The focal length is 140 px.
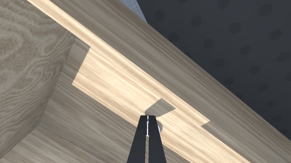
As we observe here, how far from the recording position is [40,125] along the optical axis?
0.171 meters

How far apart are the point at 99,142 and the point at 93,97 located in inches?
2.66

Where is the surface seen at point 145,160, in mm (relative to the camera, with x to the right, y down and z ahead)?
(0, 96, 168)

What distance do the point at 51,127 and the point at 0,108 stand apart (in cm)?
10.0

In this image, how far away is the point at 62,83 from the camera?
0.132 meters

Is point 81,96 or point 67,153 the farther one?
point 67,153

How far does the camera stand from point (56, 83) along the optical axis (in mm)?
132

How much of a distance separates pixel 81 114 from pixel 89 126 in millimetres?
17

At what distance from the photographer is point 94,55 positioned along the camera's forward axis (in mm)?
111

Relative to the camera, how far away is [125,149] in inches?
6.48

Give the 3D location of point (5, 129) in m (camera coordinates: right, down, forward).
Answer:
(-0.104, 0.035, 0.103)

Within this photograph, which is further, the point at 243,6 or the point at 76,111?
the point at 76,111

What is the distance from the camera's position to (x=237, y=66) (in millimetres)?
100

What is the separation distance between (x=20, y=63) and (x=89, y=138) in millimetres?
122

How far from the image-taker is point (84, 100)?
0.450ft

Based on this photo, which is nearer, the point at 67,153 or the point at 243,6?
the point at 243,6

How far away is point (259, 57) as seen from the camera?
0.094 metres
